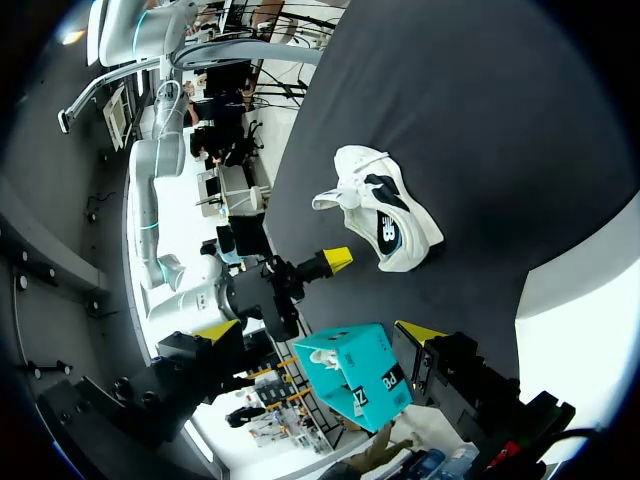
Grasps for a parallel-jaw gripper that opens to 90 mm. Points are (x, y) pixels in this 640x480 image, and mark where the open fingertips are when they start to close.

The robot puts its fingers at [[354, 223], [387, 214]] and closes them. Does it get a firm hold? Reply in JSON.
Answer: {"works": false, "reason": "slips"}

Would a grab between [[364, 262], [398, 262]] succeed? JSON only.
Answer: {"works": false, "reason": "finger_hits_object"}

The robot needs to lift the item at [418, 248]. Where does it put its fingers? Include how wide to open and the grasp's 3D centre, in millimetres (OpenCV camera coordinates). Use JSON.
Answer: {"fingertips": [[326, 182], [342, 216]], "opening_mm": 65, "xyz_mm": [25, -74, 332]}

